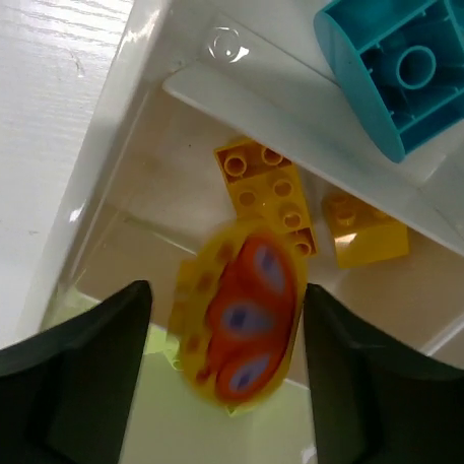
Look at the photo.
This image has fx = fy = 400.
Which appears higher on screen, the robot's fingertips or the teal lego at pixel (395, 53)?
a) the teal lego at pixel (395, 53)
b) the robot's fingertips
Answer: a)
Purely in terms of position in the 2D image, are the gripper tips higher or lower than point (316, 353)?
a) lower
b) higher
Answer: b)
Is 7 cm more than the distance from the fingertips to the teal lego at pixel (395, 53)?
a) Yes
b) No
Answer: b)
